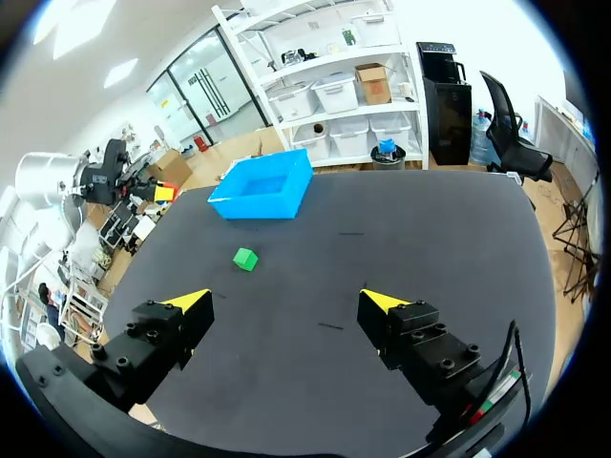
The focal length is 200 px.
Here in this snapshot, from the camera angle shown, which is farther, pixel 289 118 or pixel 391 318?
pixel 289 118

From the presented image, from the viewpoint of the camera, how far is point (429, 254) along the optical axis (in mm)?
254

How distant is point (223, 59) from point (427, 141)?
3.433m

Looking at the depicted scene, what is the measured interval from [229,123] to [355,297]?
417.7 centimetres

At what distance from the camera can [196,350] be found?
0.918 ft

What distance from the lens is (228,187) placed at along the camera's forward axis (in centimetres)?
52.9

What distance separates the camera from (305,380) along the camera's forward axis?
20.3 cm

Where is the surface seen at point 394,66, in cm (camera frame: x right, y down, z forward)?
(81.6, -127.7, 111.6)

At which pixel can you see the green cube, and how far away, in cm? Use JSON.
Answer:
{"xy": [245, 259], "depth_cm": 35.5}

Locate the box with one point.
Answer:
[264,189]

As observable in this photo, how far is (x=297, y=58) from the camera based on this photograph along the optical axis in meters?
1.080

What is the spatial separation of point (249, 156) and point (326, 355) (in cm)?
199.7

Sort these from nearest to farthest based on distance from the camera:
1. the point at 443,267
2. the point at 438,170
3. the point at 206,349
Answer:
the point at 443,267 → the point at 206,349 → the point at 438,170

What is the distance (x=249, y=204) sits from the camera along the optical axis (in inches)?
16.76

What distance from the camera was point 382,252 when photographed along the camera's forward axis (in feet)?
0.960

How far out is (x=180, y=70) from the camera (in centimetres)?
265.5

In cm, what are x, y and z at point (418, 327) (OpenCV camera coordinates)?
(5.1, 4.3, 6.3)

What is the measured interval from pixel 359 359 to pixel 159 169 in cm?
364.2

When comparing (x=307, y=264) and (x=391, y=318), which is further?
(x=307, y=264)
